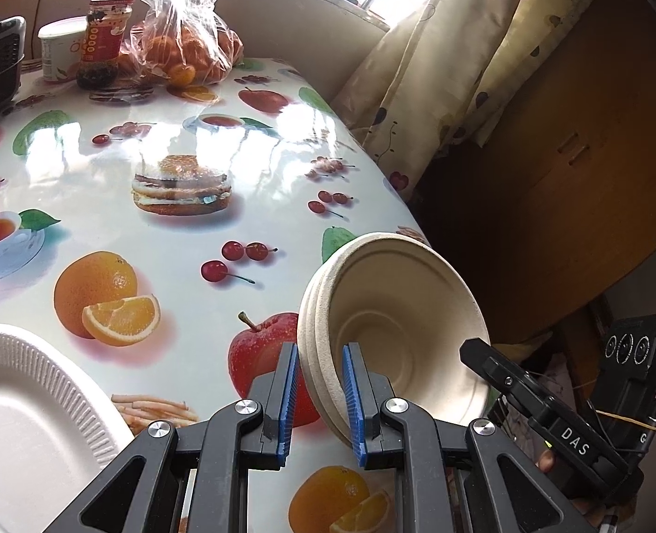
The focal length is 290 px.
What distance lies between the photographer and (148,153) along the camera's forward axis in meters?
0.225

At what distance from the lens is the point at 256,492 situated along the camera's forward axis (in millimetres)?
130

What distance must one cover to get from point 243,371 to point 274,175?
0.681 ft

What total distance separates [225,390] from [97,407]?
8.4cm

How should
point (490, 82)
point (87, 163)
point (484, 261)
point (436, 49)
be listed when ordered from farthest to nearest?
point (484, 261) > point (490, 82) > point (436, 49) > point (87, 163)

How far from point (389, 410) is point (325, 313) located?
2.19 inches

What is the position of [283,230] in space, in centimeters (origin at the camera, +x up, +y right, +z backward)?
(3.3, -4.0, -25.9)

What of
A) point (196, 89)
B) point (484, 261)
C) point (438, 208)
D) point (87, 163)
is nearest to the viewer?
point (87, 163)

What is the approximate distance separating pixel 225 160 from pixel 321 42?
541 millimetres

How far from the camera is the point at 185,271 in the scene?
189 mm

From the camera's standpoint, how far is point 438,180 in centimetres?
99.2

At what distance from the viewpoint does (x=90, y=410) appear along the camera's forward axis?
3.43 inches

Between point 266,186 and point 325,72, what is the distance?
0.571 m

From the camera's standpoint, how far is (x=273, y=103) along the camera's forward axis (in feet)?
1.302

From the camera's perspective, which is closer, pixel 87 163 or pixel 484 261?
pixel 87 163

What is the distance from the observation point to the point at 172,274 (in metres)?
0.182

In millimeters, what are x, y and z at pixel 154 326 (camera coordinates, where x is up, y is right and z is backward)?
(-38, -111, -156)

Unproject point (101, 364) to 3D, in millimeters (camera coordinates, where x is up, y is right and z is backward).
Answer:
(-57, -135, -124)

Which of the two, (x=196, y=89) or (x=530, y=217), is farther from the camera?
(x=530, y=217)

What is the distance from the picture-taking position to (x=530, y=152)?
0.710 metres

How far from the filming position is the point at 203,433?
0.225ft

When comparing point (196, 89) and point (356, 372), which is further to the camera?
point (196, 89)

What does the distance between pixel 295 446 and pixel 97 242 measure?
0.202 meters
